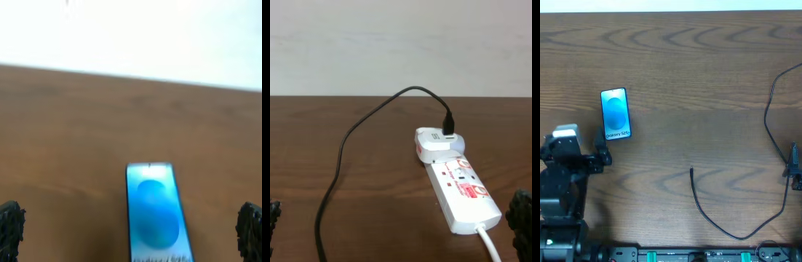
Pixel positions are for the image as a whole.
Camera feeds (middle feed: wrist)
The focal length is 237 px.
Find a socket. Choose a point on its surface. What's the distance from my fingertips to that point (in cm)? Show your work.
Where the fingertips would meet: pixel (384, 216), depth ≈ 9.5 cm
Socket: pixel (464, 193), depth ≈ 30.5 cm
Ahead = object depth - fingertip depth = 30.5 - 9.5 = 21.0 cm
Right of the fingertips ≈ 10.3 cm
Down from the fingertips ≈ 4.7 cm
Straight-line distance = √(ahead² + right² + down²) = √(21.0² + 10.3² + 4.7²) = 23.9 cm
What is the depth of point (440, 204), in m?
0.32
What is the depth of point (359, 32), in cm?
55.1
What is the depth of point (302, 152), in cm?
40.9
